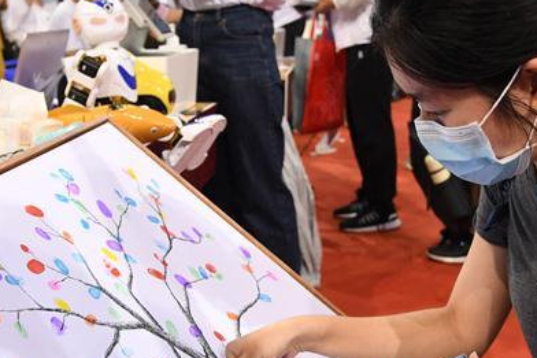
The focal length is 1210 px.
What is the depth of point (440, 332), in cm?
150.7
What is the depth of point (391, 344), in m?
1.492
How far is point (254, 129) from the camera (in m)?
2.602
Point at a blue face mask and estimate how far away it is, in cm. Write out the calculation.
Position in the image: (473, 148)
Edges: (418, 136), (530, 161)
Span in the image = sqrt((530 - 418)^2 + (161 - 136)^2) = 115 px
Real span: about 12.7 cm
Distance from the camera = focal length * real span / span in the image = 1210 * 12.7 / 115 = 133.6 cm
